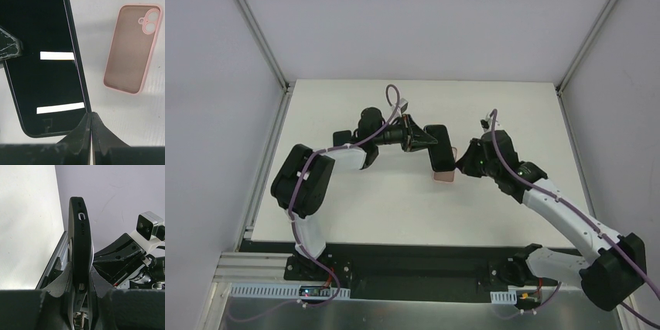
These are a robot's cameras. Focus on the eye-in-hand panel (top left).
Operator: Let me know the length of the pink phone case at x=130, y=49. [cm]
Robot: The real-world length of the pink phone case at x=130, y=49 comes to approximately 14.9 cm.
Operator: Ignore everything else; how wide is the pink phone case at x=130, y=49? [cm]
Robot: The span of the pink phone case at x=130, y=49 from edge to edge is 7.6 cm.
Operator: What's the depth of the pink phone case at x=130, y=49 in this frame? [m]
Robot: Along the camera's viewing axis, the pink phone case at x=130, y=49 is 0.284 m out.
